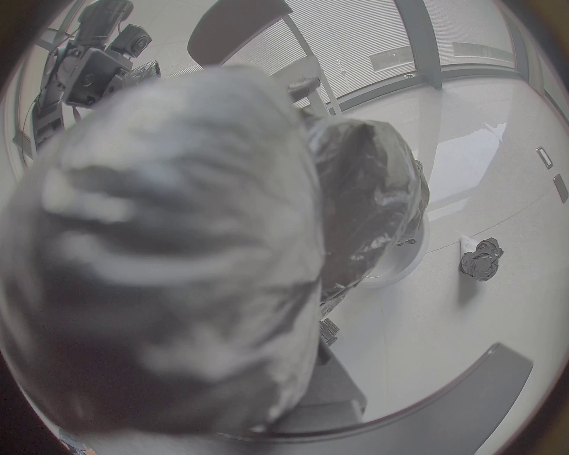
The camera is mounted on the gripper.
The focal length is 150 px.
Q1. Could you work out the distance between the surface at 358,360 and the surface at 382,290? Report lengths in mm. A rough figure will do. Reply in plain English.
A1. Estimated: 229 millimeters.

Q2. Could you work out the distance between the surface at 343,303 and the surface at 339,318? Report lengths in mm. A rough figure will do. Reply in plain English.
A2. Estimated: 52 millimeters.

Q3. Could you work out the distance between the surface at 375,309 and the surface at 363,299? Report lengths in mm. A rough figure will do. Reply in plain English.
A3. Estimated: 51 millimeters.

